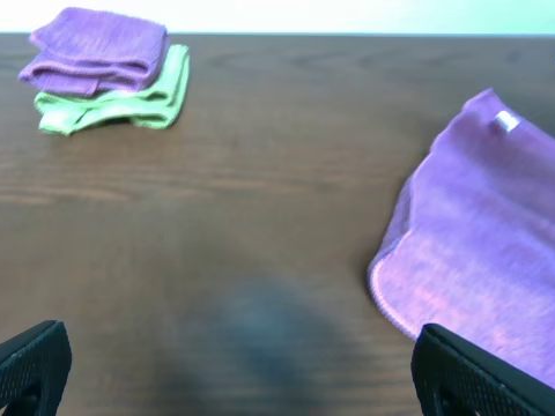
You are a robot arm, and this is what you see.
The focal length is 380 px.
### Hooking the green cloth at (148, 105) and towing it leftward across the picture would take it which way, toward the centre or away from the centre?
Away from the centre.

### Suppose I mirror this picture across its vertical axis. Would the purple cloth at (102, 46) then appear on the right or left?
Right.

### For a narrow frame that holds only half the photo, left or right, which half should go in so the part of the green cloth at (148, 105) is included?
Left.

